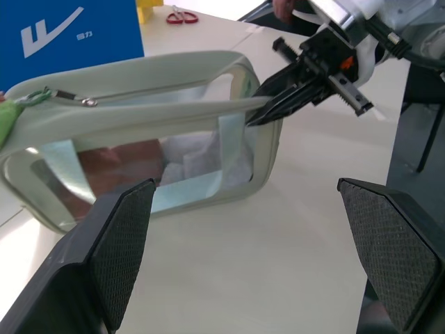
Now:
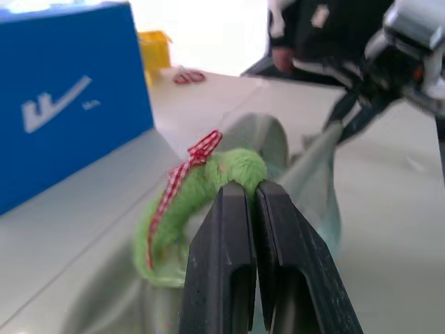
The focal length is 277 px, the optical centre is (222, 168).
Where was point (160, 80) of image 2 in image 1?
[153, 17]
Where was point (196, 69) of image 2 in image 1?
[190, 10]
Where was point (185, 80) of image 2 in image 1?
[178, 20]
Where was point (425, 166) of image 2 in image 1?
[387, 114]
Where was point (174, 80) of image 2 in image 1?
[167, 19]
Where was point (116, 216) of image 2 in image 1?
hidden
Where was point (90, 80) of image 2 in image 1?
[82, 9]
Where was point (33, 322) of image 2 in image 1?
hidden
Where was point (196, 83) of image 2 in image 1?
[189, 23]
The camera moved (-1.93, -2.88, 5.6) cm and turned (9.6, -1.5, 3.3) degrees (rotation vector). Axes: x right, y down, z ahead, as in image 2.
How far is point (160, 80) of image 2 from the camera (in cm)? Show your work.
In image 1: (153, 17)
Lens distortion: small
With the camera's turn undone = (153, 17) rotated by (-9.6, 1.5, -3.3) degrees = (159, 77)
Shift in y = 77 - 80 = -3 px, too small to triangulate
Depth ≈ 78.8 cm
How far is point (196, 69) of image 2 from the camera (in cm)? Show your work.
In image 1: (190, 10)
Lens distortion: small
With the camera's turn undone = (190, 10) rotated by (-9.6, 1.5, -3.3) degrees = (192, 69)
Shift in x = 192 - 196 = -4 px, too small to triangulate
Depth ≈ 84.1 cm
